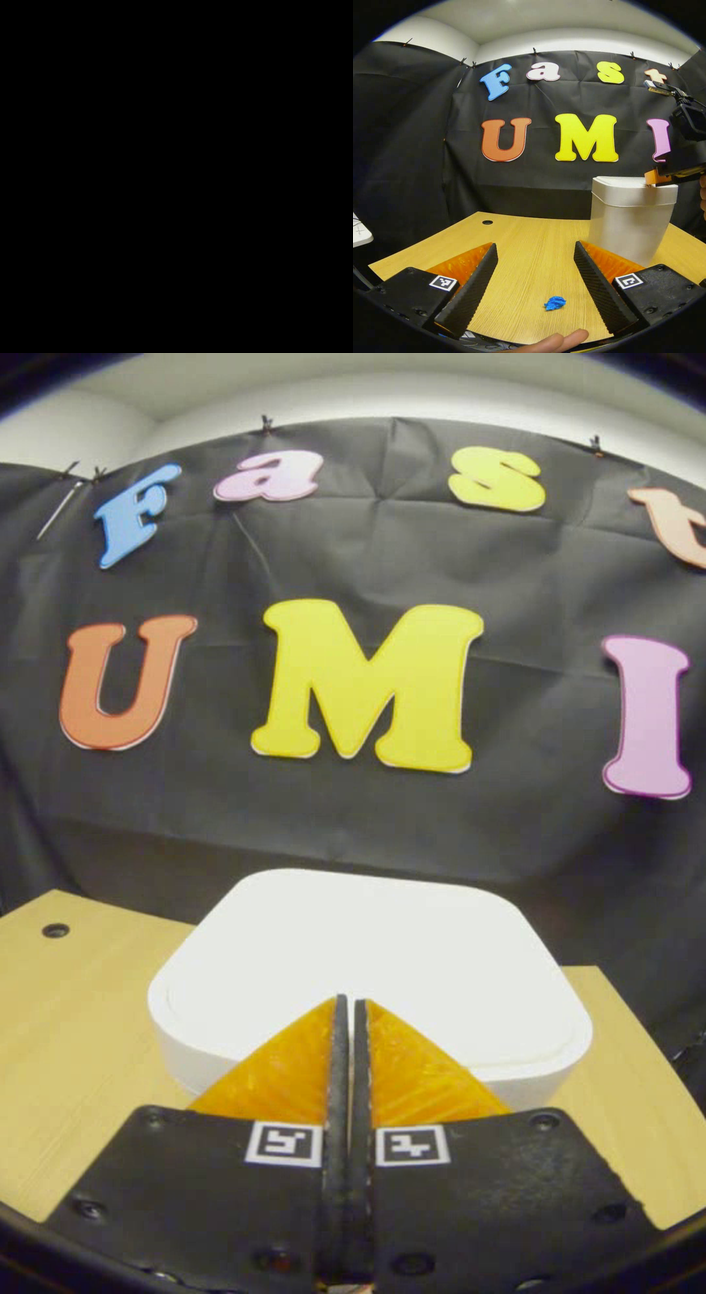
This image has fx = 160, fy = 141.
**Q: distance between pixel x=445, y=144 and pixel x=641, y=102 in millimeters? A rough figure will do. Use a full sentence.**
The straight-line distance between pixel x=445, y=144 and pixel x=641, y=102 is 1232 mm.

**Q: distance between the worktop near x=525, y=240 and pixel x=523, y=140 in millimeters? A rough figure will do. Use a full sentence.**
The straight-line distance between the worktop near x=525, y=240 and pixel x=523, y=140 is 544 mm.

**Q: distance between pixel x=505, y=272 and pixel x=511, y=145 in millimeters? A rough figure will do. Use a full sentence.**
The straight-line distance between pixel x=505, y=272 and pixel x=511, y=145 is 658 mm.

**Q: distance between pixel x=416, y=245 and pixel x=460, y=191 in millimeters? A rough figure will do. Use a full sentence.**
The straight-line distance between pixel x=416, y=245 and pixel x=460, y=191 is 483 mm.

